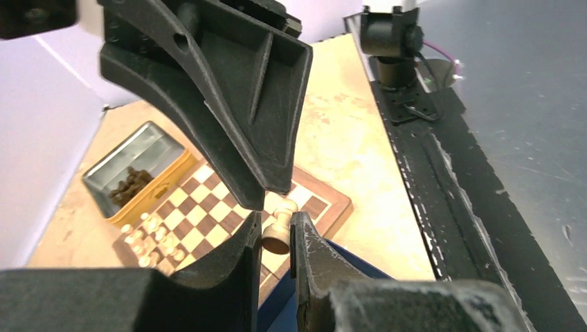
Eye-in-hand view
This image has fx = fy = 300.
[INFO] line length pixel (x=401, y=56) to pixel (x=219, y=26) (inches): 14.7
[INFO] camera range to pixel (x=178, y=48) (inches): 5.3
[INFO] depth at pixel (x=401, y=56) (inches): 17.7
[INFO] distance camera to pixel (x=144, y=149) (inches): 24.6
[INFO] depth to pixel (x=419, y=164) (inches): 17.1
